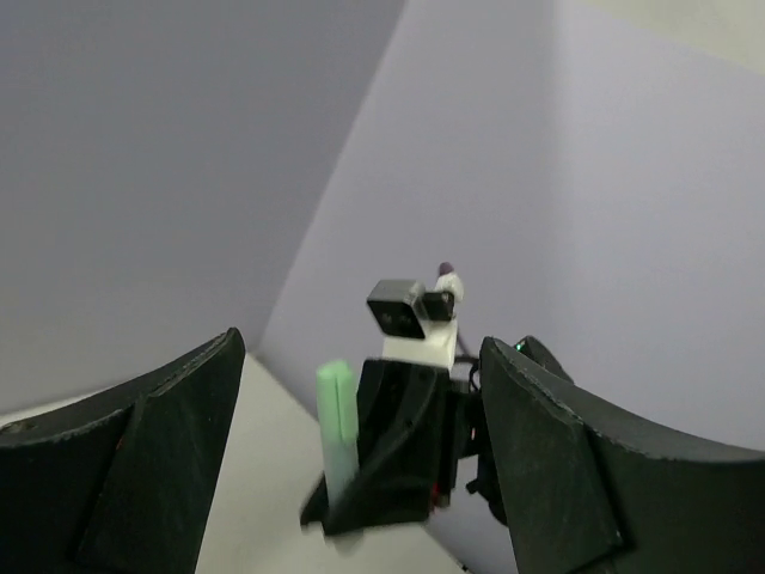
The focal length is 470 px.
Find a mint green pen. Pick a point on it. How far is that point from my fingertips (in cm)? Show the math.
Where the fingertips would meet: at (362, 345), depth: about 14.9 cm
Mint green pen: at (336, 379), depth: about 26.3 cm
Ahead = object depth - fingertip depth = 26.3 - 14.9 = 11.4 cm
Right of the fingertips: about -1.9 cm
Down from the fingertips: about 3.3 cm
Distance = sqrt(ahead^2 + right^2 + down^2) = sqrt(11.4^2 + (-1.9)^2 + 3.3^2) = 12.0 cm
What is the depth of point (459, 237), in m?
0.815
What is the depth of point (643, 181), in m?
0.660
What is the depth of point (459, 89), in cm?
78.9
